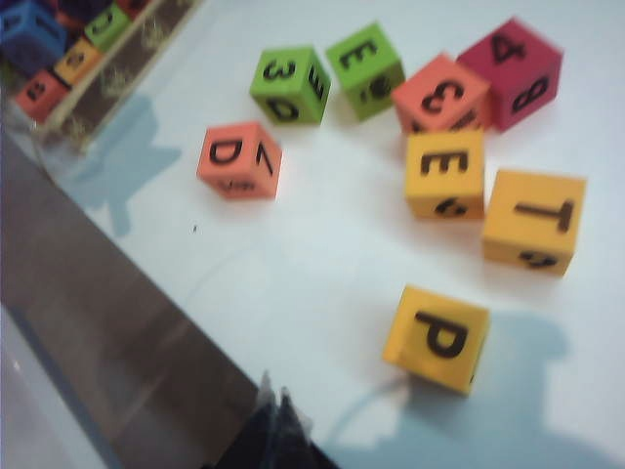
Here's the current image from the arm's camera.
Set the gripper width for the P-topped block located at (437, 336): how wide is it?
1. 5.1 centimeters 2. 26.1 centimeters 3. 15.2 centimeters 4. 8.8 centimeters
1.
Let's figure out how wide the green block located at (365, 63) is.
1. 5.0 centimeters 2. 3.5 centimeters
1.
How far away from the viewer does the P-topped block located at (437, 336) sit?
1. 26.3 centimeters 2. 54.7 centimeters
1.
Which one is closer to the lens, the green block located at (365, 63) or the pink cube located at (520, 63), in this image?
1. the green block 2. the pink cube
2.
